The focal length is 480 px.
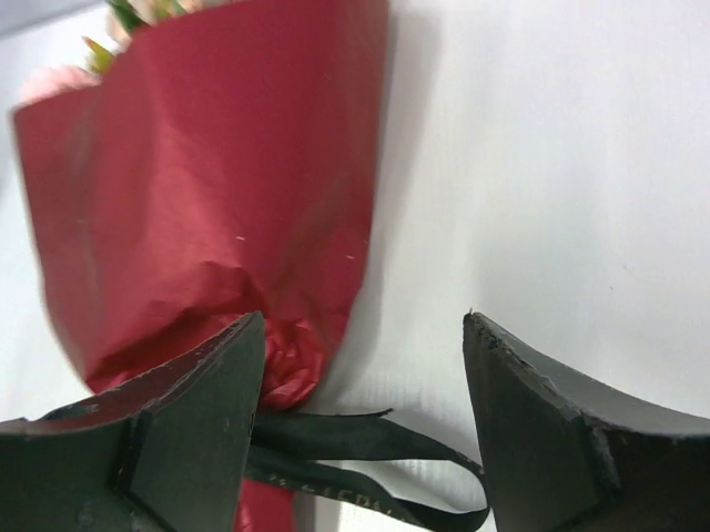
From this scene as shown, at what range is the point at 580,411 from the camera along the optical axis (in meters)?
0.07

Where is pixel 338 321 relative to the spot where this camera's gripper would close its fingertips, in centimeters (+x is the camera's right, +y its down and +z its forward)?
(-1.0, 1.2, 9.9)

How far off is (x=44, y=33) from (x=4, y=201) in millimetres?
182

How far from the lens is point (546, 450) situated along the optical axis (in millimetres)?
78

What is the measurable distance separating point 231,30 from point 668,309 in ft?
0.75

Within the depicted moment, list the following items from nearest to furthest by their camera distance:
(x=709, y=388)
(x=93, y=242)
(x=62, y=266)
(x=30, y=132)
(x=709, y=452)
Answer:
(x=709, y=452), (x=709, y=388), (x=93, y=242), (x=62, y=266), (x=30, y=132)

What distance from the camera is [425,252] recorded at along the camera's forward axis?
26.0 cm

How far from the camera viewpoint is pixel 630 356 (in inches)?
8.19

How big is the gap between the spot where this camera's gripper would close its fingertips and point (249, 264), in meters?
0.08

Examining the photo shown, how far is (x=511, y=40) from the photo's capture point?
271 millimetres

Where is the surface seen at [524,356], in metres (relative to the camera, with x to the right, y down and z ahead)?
(0.037, 0.020, 0.103)

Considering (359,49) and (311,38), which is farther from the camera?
(359,49)

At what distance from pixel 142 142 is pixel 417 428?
0.19m

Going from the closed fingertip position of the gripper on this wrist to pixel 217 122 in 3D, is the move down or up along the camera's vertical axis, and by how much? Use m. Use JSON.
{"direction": "up", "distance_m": 0.080}

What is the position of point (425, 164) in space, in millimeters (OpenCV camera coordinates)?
(40, -58, 273)

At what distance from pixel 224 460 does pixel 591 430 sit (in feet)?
0.25

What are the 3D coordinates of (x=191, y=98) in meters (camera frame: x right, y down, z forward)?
(-0.070, -0.073, 0.208)

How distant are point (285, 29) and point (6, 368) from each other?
0.34 metres

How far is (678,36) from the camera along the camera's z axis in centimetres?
23.4

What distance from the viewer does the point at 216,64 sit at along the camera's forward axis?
211mm

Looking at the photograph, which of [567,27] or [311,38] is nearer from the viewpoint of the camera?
[311,38]

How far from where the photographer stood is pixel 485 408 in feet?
0.39

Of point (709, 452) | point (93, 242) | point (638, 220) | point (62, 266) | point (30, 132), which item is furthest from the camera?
point (30, 132)

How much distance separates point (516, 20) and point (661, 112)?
0.10 m

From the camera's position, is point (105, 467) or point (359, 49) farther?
point (359, 49)

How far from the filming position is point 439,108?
279 mm

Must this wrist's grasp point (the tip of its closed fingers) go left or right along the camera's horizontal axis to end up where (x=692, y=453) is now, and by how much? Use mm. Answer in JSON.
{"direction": "right", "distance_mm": 30}
